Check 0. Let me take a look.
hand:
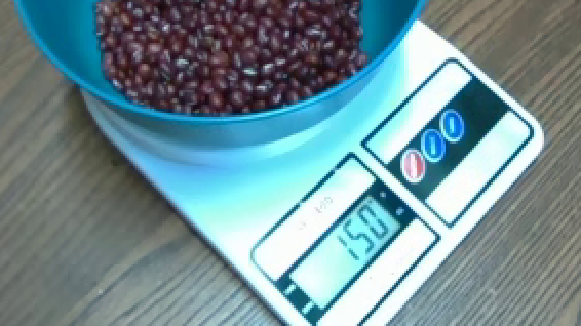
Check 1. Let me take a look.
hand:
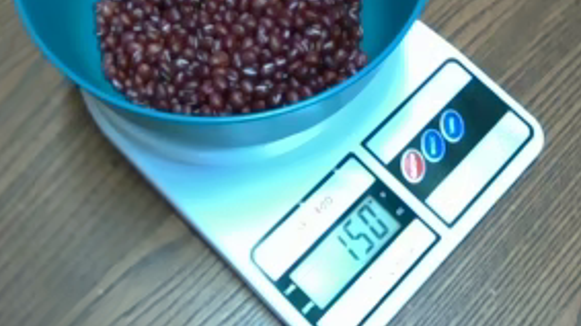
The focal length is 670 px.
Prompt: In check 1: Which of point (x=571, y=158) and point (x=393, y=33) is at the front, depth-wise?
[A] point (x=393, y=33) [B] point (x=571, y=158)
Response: A

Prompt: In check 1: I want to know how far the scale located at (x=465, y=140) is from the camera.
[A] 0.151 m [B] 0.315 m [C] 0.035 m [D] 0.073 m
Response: B

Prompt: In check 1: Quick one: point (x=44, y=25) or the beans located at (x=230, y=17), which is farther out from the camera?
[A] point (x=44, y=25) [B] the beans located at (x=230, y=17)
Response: B

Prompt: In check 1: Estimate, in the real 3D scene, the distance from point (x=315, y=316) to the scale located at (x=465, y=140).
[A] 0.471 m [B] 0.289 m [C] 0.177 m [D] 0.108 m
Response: D

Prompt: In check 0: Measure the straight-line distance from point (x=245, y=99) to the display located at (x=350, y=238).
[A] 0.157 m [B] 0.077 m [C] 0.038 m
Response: B

